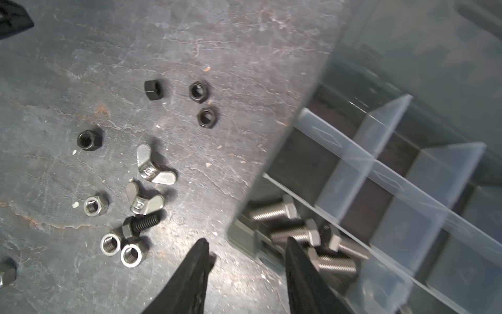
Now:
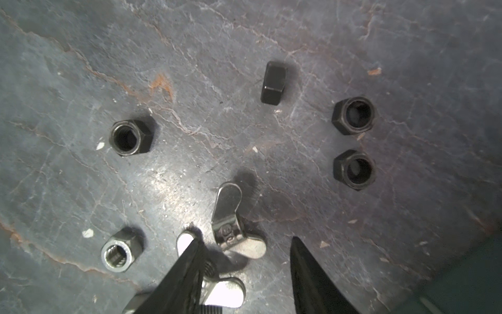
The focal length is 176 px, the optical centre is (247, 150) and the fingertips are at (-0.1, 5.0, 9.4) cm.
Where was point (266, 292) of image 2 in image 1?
[184, 203]
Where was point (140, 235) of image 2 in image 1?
[106, 195]
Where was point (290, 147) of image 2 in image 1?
[175, 119]
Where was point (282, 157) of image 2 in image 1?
[173, 125]
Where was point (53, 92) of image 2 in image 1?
[43, 132]
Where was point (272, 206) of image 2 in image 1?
[174, 153]
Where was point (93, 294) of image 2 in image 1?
[84, 241]
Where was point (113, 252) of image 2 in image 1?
[89, 205]
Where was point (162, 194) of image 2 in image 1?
[113, 167]
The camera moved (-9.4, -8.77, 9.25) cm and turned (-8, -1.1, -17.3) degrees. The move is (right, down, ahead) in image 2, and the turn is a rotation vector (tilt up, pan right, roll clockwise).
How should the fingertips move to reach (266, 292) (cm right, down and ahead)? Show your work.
Same point in image 1: (184, 203)
Lens distortion: small
Corrected for the turn = (184, 203) rotated by (8, 1.1, 17.3) degrees = (180, 157)
Parallax in y = 157 - 292 = -135 px
Pixels from centre = 157 - 150 = 7 px
Depth = (focal length × move down - pixels from centre × move ahead) / parallax = (176 × (-8.77) - 7 × 9.25) / (-135) = (-1543.52 - 64.75) / (-135) = -1608.27 / (-135) = 11.9 cm
Right of the camera ≈ 1.3 cm
Down from the camera ≈ 9.0 cm
From the fingertips = (right, down, depth) - fingertips = (1.3, 9.0, 11.9) - (-0.1, 5.0, 9.4) = (1.4, 4.0, 2.5) cm
Between the fingers? no
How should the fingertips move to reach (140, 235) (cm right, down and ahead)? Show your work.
Same point in image 1: (106, 195)
Lens distortion: small
Corrected for the turn = (106, 195) rotated by (8, 1.1, 17.3) degrees = (109, 127)
Parallax in y = 127 - 235 = -108 px
Pixels from centre = 127 - 150 = -23 px
Depth = (focal length × move down - pixels from centre × move ahead) / parallax = (176 × (-8.77) - (-23) × 9.25) / (-108) = (-1543.52 - (-212.75)) / (-108) = -1330.77 / (-108) = 12.3 cm
Right of the camera ≈ -7.4 cm
Down from the camera ≈ 5.6 cm
From the fingertips = (right, down, depth) - fingertips = (-7.4, 5.6, 12.3) - (-0.1, 5.0, 9.4) = (-7.3, 0.6, 2.9) cm
Between the fingers? no
